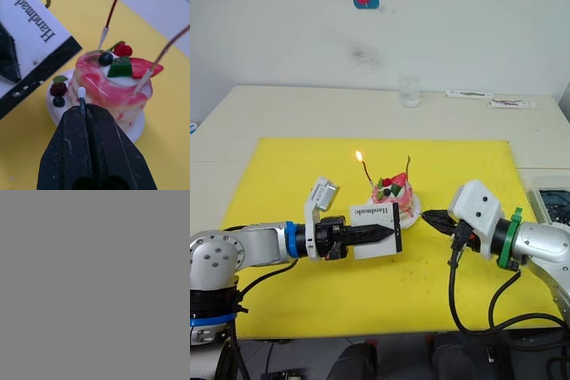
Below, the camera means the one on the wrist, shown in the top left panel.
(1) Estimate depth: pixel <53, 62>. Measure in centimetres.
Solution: 13.6 centimetres
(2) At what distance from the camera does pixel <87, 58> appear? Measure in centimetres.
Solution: 22.7 centimetres
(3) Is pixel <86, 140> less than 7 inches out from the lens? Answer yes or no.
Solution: yes
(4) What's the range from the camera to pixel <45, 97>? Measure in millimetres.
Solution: 261 millimetres
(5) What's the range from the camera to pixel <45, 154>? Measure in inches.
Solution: 2.6 inches
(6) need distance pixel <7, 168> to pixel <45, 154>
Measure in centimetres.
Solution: 15.0 centimetres
